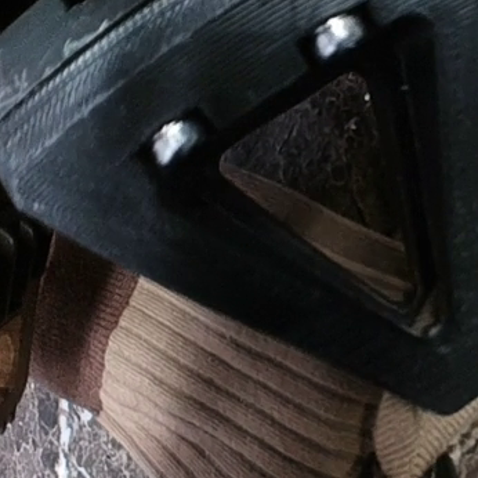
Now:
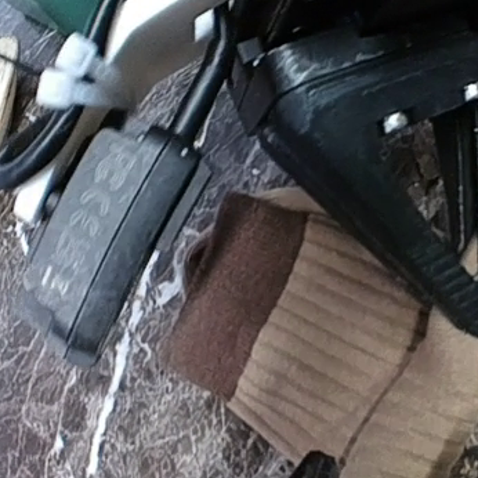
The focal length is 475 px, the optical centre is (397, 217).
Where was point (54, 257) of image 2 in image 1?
out of view
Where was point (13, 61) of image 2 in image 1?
out of view
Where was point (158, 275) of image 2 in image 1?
hidden
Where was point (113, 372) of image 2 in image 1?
out of view
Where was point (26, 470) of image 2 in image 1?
out of view
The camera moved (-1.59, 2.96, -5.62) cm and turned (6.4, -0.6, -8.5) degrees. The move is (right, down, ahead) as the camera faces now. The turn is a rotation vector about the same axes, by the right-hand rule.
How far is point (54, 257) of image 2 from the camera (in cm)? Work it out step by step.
Match in image 1: out of view, so can't triangulate
Estimated depth ≈ 7.3 cm
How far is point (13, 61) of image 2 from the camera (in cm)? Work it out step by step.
Match in image 1: out of view, so can't triangulate
Estimated depth ≈ 25.2 cm
